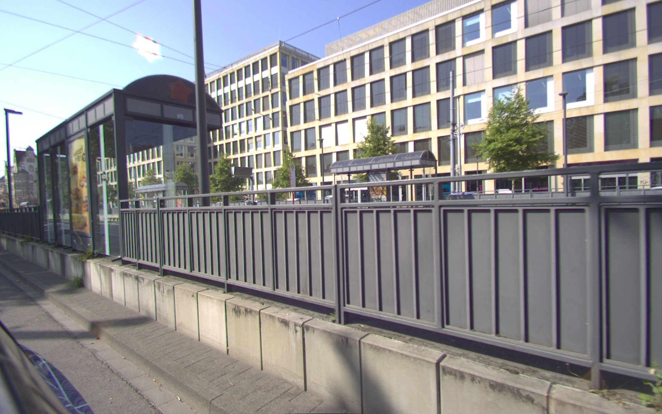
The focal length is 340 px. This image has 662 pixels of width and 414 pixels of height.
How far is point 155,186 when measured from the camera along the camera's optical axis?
214 feet

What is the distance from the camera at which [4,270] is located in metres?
8.53

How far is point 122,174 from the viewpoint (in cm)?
518

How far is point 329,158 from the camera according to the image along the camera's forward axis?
45.6m

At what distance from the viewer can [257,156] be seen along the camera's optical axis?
71604mm

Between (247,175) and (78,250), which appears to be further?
(247,175)

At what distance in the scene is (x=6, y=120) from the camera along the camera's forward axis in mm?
13023

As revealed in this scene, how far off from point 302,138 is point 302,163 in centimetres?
342

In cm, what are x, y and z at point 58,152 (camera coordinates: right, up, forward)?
(-582, 112, 749)

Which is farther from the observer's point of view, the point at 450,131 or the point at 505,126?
the point at 450,131

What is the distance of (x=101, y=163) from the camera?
561cm

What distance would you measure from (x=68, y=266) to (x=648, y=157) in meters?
34.7

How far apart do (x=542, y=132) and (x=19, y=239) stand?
28.6 meters

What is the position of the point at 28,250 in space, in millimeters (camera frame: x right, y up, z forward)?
(-7878, -1144, 9106)

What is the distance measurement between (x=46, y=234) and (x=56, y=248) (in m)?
1.09

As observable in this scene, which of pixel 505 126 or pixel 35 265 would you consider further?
pixel 505 126

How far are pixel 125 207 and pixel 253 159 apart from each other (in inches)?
2732

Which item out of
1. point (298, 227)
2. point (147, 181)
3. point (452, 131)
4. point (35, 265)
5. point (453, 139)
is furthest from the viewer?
point (147, 181)

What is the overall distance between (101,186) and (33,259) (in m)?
5.11

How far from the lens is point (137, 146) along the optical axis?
29.5 ft

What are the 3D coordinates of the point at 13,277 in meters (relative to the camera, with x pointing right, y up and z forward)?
(-7.04, -1.56, 7.74)

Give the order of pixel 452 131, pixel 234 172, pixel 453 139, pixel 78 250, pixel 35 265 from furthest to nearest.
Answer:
pixel 452 131 > pixel 453 139 > pixel 234 172 > pixel 35 265 > pixel 78 250

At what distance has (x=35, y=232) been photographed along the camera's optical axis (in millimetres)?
9080
